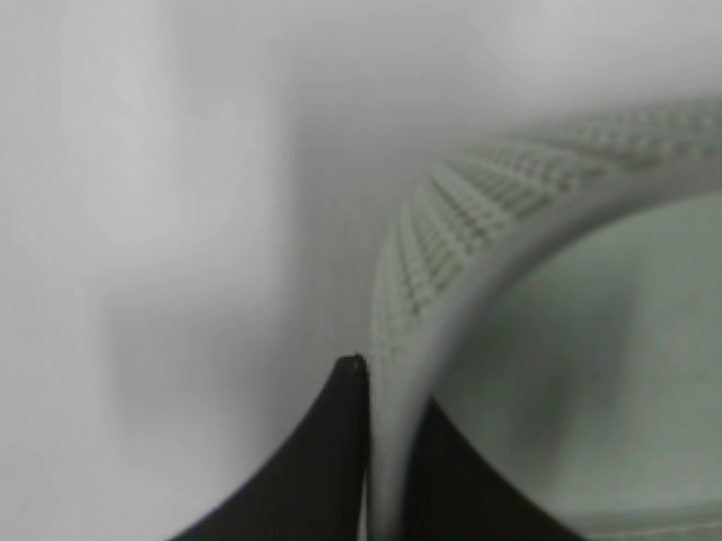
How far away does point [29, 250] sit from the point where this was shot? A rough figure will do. 15 centimetres
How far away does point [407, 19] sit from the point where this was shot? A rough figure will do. 13 centimetres
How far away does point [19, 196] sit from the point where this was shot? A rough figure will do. 14 centimetres
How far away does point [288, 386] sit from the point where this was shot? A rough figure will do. 16 centimetres
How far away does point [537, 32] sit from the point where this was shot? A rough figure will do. 13 centimetres
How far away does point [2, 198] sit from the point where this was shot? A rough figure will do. 14 centimetres
